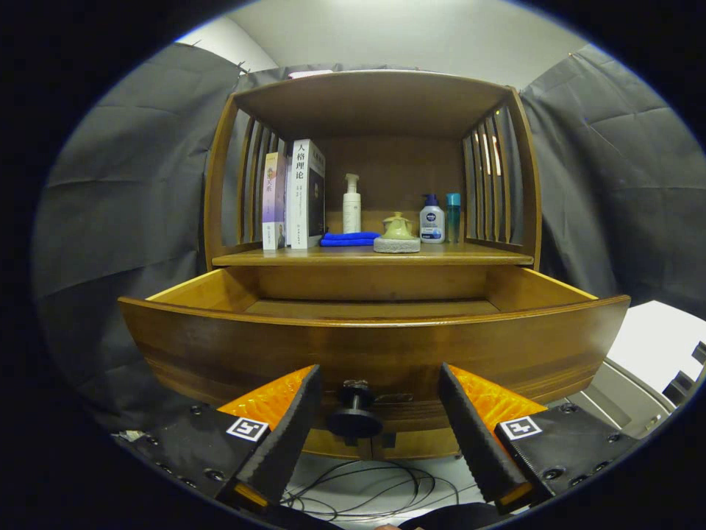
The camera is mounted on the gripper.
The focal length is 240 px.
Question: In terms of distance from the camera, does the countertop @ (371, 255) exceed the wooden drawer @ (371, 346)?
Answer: Yes

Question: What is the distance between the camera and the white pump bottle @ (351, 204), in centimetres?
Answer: 55.7 centimetres

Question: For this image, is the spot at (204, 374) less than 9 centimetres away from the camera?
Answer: No

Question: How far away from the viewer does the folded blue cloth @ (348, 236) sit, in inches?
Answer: 20.1 inches

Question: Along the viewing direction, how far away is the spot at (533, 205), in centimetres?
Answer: 28.5 centimetres

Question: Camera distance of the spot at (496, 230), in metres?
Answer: 0.433 metres

